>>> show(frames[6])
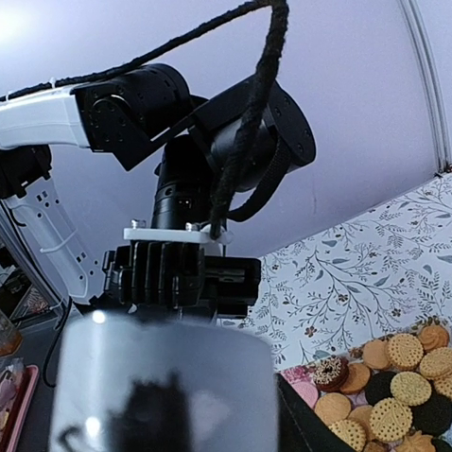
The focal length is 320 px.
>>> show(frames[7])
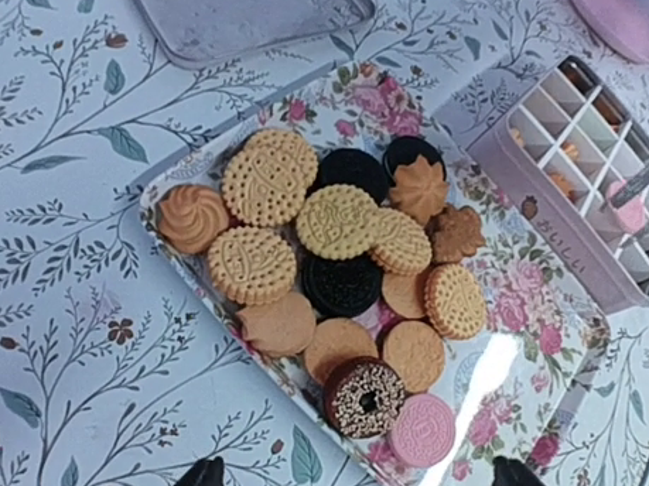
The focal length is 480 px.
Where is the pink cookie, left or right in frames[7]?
Right.
